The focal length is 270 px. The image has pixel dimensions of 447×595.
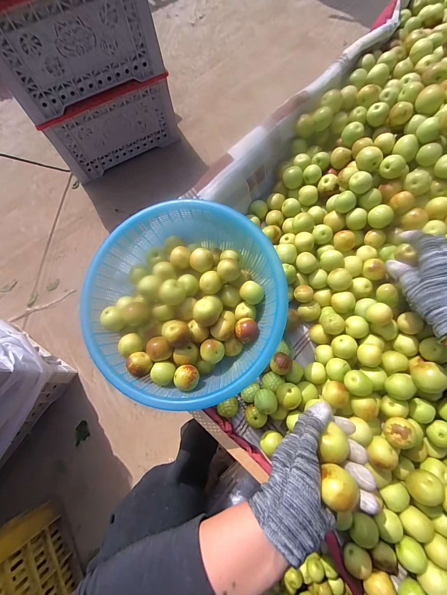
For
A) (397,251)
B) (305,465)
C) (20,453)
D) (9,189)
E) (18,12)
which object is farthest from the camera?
(9,189)

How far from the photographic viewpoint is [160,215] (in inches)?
15.41

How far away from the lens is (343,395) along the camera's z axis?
356 mm

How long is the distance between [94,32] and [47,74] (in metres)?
0.154

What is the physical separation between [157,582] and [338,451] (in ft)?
0.611

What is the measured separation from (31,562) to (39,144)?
3.969 ft

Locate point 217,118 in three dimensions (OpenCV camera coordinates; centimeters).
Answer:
(-2.2, -70.4, 104.7)

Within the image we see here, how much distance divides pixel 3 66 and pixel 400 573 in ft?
3.801

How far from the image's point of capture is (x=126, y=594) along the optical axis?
21.4 cm

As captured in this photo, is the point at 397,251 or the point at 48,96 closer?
the point at 397,251

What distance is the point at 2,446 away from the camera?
599 mm

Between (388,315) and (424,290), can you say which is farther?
(388,315)

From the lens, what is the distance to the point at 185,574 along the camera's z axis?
21.1 centimetres

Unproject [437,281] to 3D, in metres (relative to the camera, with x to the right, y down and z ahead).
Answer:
(0.242, -0.018, 0.302)

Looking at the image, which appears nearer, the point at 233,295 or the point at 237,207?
the point at 233,295

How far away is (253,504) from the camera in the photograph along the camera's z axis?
0.227 metres

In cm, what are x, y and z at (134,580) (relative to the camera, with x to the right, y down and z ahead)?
(-7.3, 23.3, 21.9)

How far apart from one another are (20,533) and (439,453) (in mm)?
776

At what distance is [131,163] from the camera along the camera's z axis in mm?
971

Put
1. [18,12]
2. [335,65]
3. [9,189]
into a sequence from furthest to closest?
1. [9,189]
2. [18,12]
3. [335,65]

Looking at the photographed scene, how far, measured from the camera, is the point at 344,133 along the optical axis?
0.448 meters

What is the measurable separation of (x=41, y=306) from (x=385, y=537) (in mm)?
930

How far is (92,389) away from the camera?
2.445 ft
